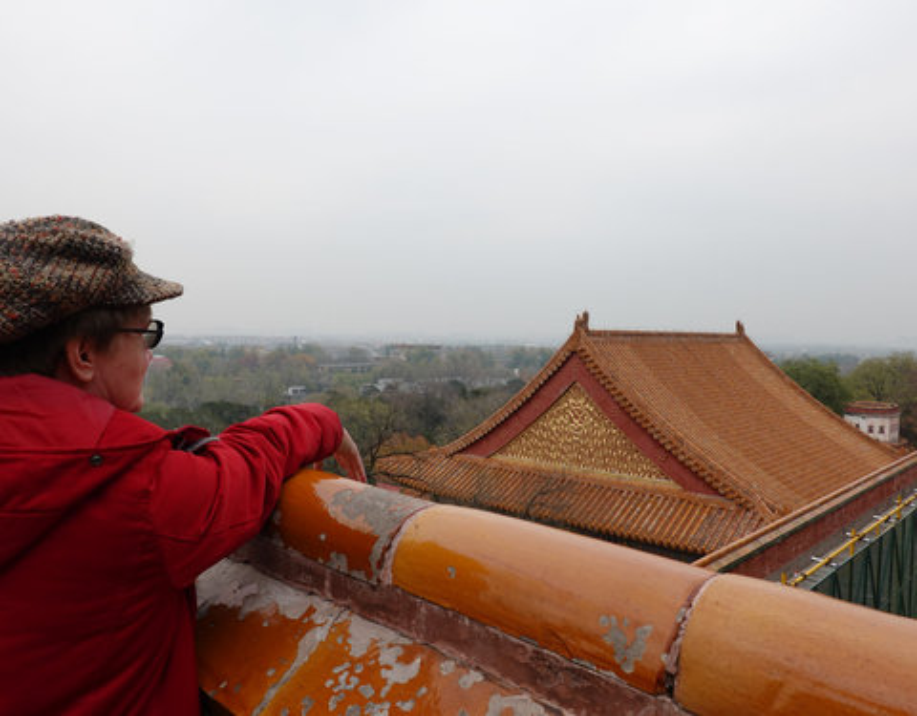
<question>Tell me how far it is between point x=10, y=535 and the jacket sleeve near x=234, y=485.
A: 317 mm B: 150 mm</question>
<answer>A</answer>
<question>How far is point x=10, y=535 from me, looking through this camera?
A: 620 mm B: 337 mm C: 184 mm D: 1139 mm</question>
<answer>D</answer>
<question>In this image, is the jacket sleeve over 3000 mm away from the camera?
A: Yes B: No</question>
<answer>B</answer>
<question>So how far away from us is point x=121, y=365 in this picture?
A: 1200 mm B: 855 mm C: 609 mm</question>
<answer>A</answer>
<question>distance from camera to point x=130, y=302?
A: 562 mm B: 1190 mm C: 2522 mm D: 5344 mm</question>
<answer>B</answer>
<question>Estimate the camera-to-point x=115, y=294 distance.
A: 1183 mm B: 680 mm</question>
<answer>A</answer>
